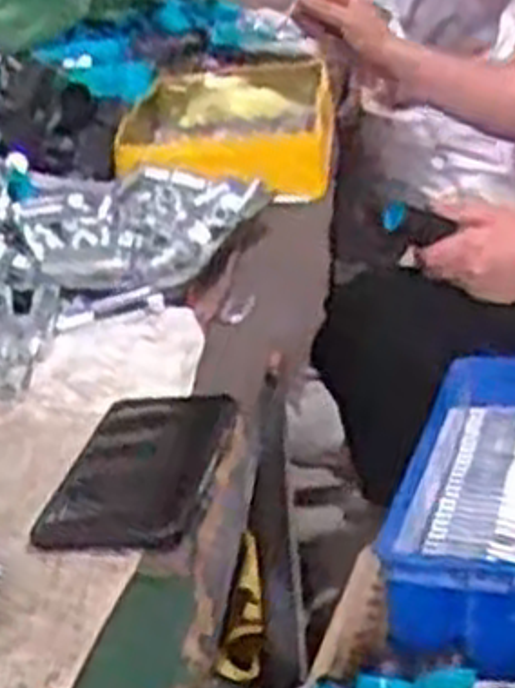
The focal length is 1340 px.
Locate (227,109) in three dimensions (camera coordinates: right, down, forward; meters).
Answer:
(-0.036, -0.266, 1.570)

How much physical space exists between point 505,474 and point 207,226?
14.41 inches

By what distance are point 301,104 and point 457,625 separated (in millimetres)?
769

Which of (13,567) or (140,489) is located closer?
(13,567)

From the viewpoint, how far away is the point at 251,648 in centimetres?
112.2

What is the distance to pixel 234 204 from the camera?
108.1 cm

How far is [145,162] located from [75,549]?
1.944ft

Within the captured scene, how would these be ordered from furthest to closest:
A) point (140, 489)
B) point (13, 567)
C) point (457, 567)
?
point (457, 567)
point (140, 489)
point (13, 567)

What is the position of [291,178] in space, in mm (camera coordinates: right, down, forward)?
(30, -152, 1275)

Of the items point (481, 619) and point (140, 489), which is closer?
point (140, 489)

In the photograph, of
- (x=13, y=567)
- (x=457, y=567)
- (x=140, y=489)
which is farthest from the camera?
(x=457, y=567)

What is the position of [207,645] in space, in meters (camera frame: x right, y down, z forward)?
(-0.021, 0.127, 0.558)

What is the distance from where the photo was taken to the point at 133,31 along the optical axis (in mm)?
1872

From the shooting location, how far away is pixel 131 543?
25.30 inches

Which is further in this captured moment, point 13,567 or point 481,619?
point 481,619

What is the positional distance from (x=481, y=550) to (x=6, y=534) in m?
0.572

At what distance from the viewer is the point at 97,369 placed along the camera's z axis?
2.853 feet

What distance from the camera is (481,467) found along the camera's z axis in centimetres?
119.4

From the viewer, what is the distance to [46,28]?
71.04 inches

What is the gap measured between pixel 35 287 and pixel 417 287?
1.535ft

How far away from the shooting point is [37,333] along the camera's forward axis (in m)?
0.923

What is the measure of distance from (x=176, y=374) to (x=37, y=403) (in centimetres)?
9.2

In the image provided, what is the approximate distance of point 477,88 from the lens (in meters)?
1.751
